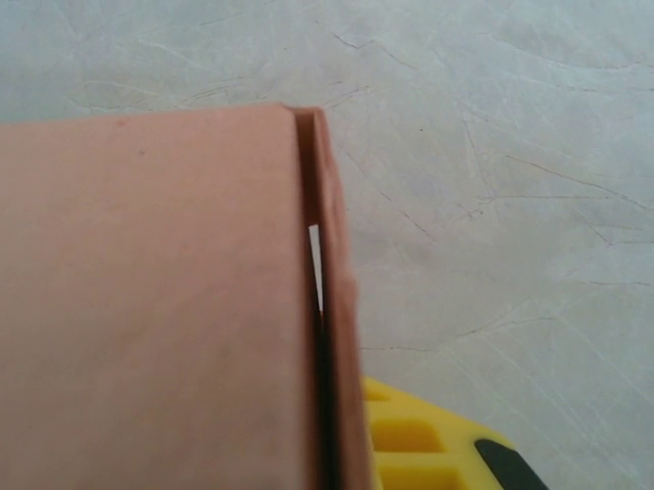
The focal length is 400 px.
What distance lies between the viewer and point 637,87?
143 mm

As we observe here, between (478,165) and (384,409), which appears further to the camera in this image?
(478,165)

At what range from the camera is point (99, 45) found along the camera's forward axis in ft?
0.455

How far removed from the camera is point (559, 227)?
0.427 ft

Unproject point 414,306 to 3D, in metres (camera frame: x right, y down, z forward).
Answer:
(0.028, 0.018, 0.122)

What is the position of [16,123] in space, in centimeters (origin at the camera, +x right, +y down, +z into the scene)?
(-10.0, -4.1, 13.0)

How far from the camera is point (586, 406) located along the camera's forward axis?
0.117m

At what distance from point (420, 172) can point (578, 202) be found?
0.054 metres

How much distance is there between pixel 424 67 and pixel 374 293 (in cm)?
8.3

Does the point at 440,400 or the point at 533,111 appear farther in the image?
the point at 533,111

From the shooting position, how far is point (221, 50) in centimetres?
14.0

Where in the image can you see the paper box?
(153, 296)

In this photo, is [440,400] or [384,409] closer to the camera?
[384,409]

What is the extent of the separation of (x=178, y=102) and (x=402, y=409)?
119 mm

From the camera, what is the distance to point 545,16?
0.489 ft

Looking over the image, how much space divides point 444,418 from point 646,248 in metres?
0.108

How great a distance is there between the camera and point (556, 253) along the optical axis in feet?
0.420

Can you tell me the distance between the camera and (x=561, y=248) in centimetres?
12.8
